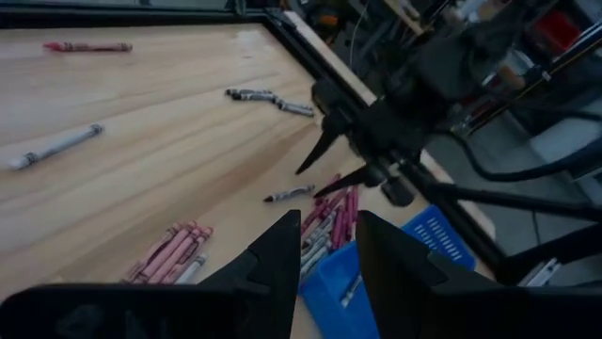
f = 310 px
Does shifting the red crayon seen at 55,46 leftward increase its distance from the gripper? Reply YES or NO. YES
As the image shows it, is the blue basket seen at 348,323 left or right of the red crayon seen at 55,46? right
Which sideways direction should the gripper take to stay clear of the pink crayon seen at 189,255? right
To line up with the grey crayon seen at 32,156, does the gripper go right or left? left
